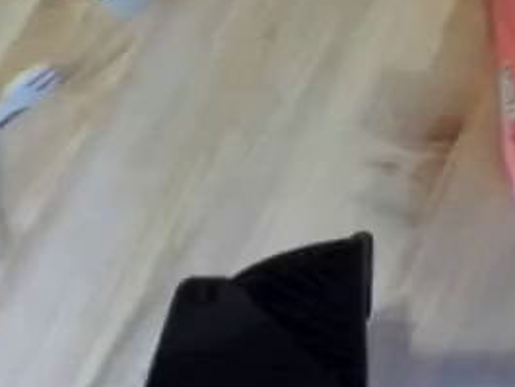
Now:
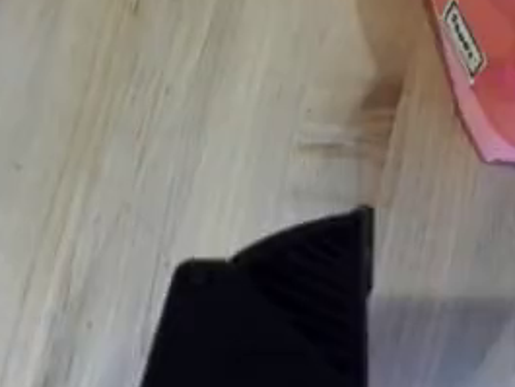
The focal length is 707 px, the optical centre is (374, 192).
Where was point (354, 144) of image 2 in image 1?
[412, 168]
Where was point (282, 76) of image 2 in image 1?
[368, 104]
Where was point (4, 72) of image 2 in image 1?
[165, 68]
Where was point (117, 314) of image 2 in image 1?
[205, 265]
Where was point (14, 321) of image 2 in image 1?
[132, 254]
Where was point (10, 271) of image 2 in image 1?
[138, 216]
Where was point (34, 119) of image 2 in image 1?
[178, 106]
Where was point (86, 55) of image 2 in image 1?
[225, 64]
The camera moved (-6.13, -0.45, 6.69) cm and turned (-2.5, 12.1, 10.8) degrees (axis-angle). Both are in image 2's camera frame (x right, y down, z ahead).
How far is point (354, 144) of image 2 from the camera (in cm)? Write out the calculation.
Same point in image 1: (412, 168)
Lens distortion: small
With the camera's turn undone = (412, 168) rotated by (2.5, -12.1, -10.8) degrees = (254, 144)
Disparity in x = 254 - 354 = -100 px
Pixels from centre = 254 - 374 = -120 px
Depth = (focal length × move right - pixels from centre × move ahead) / disparity = (707 × (-6.13) - (-120) × 6.69) / (-100) = (-4333.91 - (-802.8)) / (-100) = -3531.11 / (-100) = 35.3 cm
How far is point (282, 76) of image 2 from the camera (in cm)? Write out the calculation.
Same point in image 1: (368, 104)
Lens distortion: small
With the camera's turn undone = (368, 104) rotated by (2.5, -12.1, -10.8) degrees = (196, 87)
Disparity in x = 196 - 282 = -86 px
Pixels from centre = 196 - 374 = -178 px
Depth = (focal length × move right - pixels from centre × move ahead) / disparity = (707 × (-6.13) - (-178) × 6.69) / (-86) = (-4333.91 - (-1190.82)) / (-86) = -3143.09 / (-86) = 36.5 cm
